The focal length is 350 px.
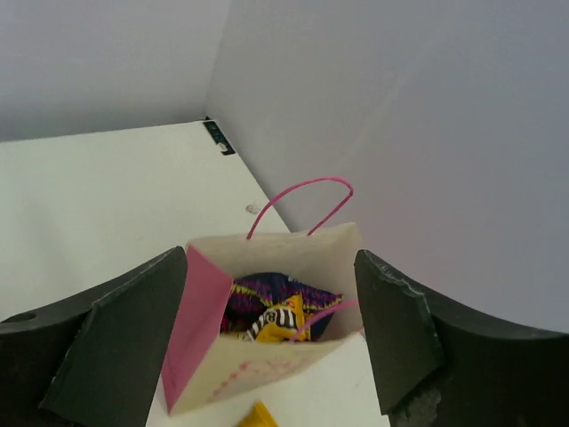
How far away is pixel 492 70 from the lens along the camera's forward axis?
15.58 inches

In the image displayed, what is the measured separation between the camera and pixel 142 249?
58.1 cm

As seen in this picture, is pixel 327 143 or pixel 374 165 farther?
pixel 327 143

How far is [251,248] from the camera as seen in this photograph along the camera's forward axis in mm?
376

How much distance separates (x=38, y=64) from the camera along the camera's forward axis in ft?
1.865

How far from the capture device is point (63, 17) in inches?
21.07

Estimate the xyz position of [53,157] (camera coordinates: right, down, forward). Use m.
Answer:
(-0.414, -0.111, 0.617)

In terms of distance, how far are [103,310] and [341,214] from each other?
564 mm

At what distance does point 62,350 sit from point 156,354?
0.173 ft

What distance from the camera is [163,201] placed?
651mm

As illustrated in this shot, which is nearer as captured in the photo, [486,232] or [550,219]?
[550,219]

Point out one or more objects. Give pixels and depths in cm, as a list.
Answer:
- yellow pack (282, 326): 39.8 cm
- dark-blue bag (271, 289): 41.8 cm

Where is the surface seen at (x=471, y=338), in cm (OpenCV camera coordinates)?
(3.2, 2.0, 5.8)

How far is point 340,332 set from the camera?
1.376 feet

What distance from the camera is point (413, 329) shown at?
83mm

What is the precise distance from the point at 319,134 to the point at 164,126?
367 millimetres

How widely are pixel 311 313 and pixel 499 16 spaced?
39.6cm

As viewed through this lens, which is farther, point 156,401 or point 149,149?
point 149,149
